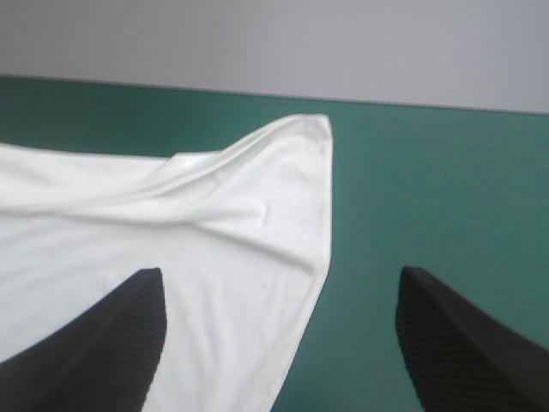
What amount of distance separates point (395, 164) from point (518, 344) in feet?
1.301

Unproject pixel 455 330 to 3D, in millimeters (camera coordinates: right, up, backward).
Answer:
(37, -29, -87)

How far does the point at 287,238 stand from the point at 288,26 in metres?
0.274

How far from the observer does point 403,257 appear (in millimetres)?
418

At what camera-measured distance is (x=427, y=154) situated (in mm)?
469

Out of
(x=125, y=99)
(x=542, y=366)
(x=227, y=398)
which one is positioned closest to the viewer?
(x=542, y=366)

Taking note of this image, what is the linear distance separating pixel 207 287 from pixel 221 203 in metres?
0.081

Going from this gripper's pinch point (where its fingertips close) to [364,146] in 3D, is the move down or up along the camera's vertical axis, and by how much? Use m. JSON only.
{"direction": "up", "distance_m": 0.076}

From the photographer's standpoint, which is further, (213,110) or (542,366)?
(213,110)

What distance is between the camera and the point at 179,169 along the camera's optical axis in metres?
0.447

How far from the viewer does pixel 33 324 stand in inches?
15.15

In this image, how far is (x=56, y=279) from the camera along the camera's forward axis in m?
0.401

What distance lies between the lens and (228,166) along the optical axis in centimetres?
45.1

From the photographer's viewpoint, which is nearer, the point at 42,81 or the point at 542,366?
the point at 542,366

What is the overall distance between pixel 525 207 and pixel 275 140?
26.9cm

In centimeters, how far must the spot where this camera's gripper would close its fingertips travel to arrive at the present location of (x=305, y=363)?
28.3

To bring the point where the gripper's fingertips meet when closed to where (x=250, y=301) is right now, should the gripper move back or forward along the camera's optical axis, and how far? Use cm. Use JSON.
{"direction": "forward", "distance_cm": 27.1}

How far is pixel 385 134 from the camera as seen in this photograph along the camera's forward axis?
48.0cm

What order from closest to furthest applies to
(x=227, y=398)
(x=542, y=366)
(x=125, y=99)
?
(x=542, y=366)
(x=227, y=398)
(x=125, y=99)

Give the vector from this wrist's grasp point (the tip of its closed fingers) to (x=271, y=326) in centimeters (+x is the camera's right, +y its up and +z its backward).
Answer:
(-0.3, -9.6, -26.6)

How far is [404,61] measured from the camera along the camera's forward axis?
0.516 metres

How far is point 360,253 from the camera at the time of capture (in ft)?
1.375

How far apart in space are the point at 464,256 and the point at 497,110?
0.192m

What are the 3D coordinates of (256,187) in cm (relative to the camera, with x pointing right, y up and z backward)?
(-1.8, -0.2, -43.6)

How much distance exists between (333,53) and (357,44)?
32mm

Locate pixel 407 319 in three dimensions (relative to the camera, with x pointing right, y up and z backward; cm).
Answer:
(3.5, -3.5, -11.3)
